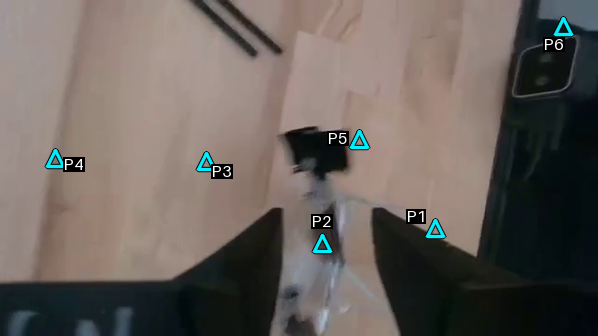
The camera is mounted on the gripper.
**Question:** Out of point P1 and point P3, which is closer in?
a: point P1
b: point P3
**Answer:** b

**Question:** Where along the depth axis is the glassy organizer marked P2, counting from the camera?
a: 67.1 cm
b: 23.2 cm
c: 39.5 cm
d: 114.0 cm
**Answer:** b

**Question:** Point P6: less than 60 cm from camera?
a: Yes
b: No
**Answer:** a

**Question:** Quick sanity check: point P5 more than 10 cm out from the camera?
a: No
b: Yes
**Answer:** b

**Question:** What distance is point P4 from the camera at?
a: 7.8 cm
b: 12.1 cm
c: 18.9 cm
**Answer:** c

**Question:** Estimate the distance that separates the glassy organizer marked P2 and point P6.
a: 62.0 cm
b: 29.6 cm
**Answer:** b

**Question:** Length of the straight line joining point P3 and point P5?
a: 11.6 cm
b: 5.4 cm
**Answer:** a

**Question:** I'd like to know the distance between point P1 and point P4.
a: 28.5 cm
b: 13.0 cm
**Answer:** a

